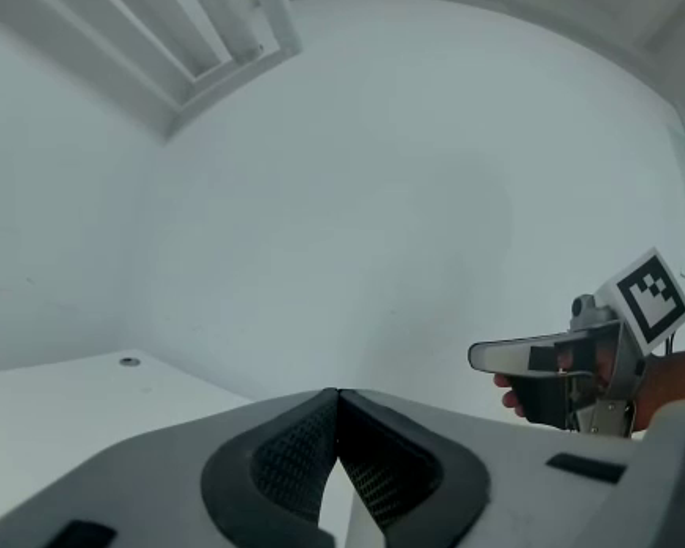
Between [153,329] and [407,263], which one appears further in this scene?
[153,329]

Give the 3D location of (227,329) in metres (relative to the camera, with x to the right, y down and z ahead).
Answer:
(-0.360, 0.177, 0.690)

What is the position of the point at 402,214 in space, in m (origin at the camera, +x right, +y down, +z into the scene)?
(0.168, -0.166, 0.648)

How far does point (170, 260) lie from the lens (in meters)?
0.74

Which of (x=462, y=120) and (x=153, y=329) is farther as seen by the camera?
(x=153, y=329)

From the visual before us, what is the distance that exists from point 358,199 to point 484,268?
1.331 ft

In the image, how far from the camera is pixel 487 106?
63.6 cm

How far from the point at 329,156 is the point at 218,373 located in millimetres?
781

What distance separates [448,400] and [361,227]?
54.6 centimetres

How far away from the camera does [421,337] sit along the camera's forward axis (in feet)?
2.02

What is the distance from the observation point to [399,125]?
2.199 ft

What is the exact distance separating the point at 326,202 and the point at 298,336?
398mm

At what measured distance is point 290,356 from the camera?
0.66 meters

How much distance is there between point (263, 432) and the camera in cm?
6.4

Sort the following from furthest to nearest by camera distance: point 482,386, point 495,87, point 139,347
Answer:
point 139,347
point 495,87
point 482,386

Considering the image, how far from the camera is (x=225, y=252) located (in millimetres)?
712

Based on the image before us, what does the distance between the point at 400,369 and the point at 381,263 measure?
0.964 ft

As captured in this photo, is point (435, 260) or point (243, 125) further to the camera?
point (243, 125)

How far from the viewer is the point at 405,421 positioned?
75 millimetres

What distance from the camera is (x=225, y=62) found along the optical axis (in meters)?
0.81

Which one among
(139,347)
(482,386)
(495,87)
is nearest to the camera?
(482,386)

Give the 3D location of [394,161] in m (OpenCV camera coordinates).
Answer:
(0.156, -0.336, 0.663)

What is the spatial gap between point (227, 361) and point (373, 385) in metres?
0.46
